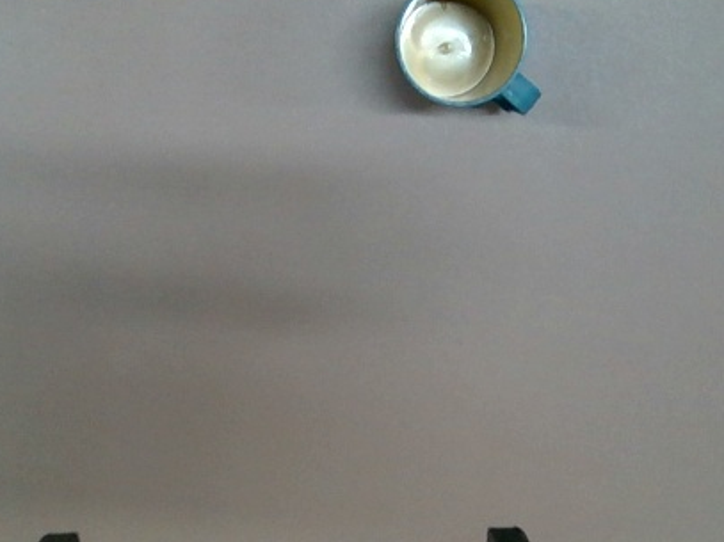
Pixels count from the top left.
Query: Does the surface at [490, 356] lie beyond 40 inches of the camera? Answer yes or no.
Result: no
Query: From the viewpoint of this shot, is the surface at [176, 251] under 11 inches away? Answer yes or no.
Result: no
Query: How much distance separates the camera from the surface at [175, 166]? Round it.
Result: 22 inches
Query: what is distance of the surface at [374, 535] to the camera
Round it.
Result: 25 inches
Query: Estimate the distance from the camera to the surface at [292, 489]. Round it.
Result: 25 inches
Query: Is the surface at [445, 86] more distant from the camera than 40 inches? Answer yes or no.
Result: no
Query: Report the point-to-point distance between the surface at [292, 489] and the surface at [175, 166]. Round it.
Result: 12 inches
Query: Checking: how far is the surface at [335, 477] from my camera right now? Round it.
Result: 24 inches
